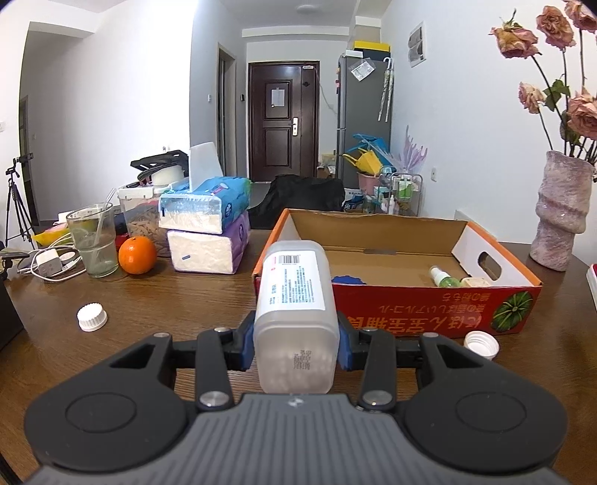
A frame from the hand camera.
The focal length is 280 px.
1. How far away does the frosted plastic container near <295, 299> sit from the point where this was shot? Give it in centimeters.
12.6 cm.
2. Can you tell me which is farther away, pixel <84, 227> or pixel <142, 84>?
Pixel <142, 84>.
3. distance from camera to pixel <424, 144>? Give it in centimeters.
182.7 cm.
